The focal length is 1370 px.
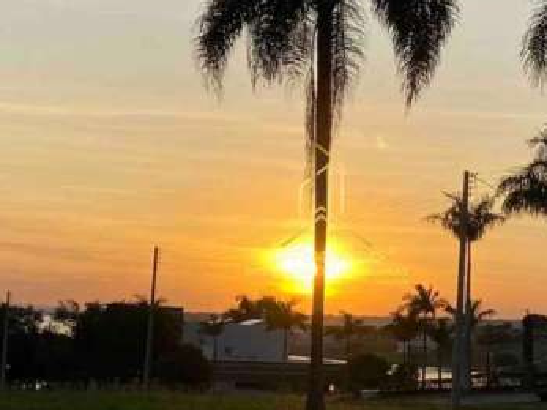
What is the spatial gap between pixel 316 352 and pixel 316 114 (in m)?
3.99

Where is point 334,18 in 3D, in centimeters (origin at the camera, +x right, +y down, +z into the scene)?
(98, -298, 2181)

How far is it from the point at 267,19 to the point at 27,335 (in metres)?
45.7

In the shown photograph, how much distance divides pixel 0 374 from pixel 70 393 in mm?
33604

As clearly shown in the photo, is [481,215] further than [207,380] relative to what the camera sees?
No

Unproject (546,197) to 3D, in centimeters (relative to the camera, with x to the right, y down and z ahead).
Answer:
(1022, -27, 5099)

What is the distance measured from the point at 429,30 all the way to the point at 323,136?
2.33m

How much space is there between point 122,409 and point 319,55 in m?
6.45

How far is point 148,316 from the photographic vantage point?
6217 cm

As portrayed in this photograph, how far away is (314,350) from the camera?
22555 mm

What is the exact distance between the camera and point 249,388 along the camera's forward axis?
67.5m

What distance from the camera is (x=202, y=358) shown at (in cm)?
6620

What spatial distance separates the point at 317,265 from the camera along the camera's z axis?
21.6m

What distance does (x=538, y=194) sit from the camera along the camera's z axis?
168 ft

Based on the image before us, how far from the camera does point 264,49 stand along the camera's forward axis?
2150cm

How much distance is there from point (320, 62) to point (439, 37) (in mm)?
1916

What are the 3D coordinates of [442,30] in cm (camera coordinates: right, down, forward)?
(264, -273, 2135)

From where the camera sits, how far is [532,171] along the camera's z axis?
5142cm

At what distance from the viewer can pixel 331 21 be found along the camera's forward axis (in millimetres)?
21779
